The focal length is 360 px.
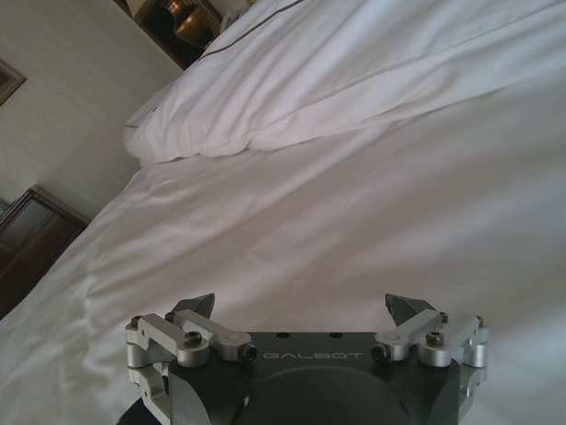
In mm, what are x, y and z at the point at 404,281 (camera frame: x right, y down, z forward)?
(78, 44, 231)

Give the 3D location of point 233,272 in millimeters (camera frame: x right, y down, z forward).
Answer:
(-53, 64, 387)

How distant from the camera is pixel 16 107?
2.740 meters

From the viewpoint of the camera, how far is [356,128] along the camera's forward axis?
1.271 ft

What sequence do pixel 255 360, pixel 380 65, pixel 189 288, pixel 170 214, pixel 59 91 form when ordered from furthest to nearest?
1. pixel 59 91
2. pixel 170 214
3. pixel 189 288
4. pixel 380 65
5. pixel 255 360

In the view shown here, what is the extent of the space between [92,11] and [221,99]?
306.5 cm

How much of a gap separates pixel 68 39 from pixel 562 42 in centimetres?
345.3

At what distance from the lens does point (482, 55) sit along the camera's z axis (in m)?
0.259

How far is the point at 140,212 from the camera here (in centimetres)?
82.4

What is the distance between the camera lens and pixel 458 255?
214mm

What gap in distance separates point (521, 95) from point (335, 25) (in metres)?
0.221

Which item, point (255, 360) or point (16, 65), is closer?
point (255, 360)

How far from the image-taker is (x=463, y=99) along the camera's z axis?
28.2cm

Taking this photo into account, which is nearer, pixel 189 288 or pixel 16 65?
pixel 189 288

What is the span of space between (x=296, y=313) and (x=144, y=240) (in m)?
0.438

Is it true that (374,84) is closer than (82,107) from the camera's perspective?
Yes

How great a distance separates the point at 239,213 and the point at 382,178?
0.218 m

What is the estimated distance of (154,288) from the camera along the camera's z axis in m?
0.502

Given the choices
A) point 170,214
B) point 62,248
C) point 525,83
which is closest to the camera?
point 525,83

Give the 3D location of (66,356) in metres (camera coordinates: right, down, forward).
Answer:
(-0.356, 0.236, 0.585)

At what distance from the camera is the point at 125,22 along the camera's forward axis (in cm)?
302.0

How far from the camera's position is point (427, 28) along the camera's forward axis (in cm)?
29.1

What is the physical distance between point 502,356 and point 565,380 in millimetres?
24
